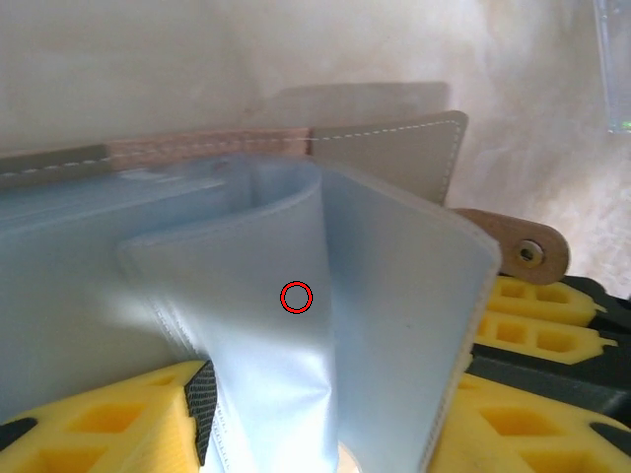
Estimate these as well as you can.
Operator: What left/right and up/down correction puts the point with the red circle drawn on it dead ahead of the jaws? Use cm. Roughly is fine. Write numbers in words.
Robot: zero centimetres left, two centimetres up
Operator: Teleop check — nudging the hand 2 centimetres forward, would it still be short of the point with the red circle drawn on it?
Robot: nope
